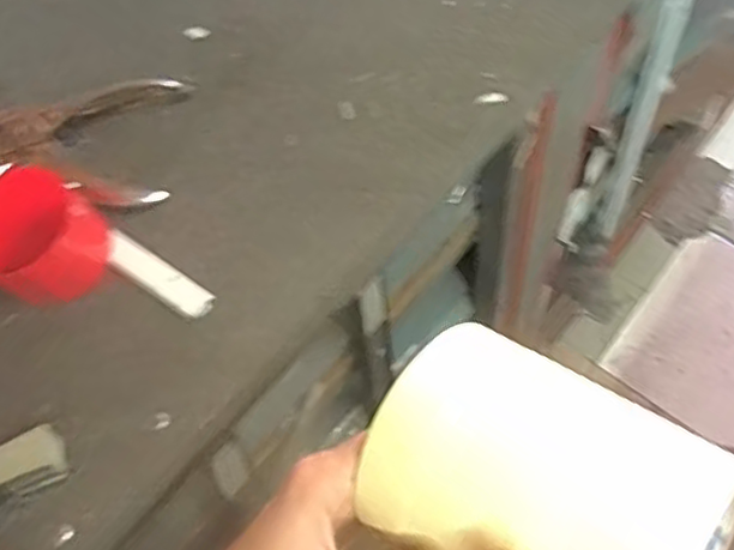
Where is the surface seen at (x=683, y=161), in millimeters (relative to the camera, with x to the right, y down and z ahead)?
(638, -232, 1499)

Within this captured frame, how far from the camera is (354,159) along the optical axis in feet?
1.643

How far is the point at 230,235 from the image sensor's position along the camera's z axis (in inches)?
18.99

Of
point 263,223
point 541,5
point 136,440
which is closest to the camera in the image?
point 136,440

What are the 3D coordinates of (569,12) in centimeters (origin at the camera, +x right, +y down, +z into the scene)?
(14.6, -18.9, 52.8)

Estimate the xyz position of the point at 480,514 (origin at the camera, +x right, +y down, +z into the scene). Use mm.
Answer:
(40, 81, 276)

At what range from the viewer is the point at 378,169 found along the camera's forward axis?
495 millimetres

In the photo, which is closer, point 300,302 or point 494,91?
point 300,302

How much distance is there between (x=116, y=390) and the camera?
43.9 cm

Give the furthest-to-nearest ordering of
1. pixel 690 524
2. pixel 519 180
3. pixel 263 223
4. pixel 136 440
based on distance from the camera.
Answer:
pixel 519 180
pixel 263 223
pixel 136 440
pixel 690 524

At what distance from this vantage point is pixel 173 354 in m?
0.447

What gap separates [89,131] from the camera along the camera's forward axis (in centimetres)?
51.9

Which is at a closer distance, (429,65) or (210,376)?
(210,376)

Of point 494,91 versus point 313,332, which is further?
point 494,91

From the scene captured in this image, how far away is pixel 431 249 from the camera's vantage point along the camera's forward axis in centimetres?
71.0

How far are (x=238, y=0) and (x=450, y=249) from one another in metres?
0.309

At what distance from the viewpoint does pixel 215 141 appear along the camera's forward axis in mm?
515

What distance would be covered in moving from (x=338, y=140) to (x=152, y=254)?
136mm

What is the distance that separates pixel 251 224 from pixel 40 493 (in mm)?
180

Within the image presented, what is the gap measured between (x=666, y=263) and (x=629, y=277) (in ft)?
0.265

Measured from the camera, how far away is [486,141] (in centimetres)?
50.7

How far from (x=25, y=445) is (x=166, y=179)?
0.582 feet

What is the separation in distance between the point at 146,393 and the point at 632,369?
121.6cm
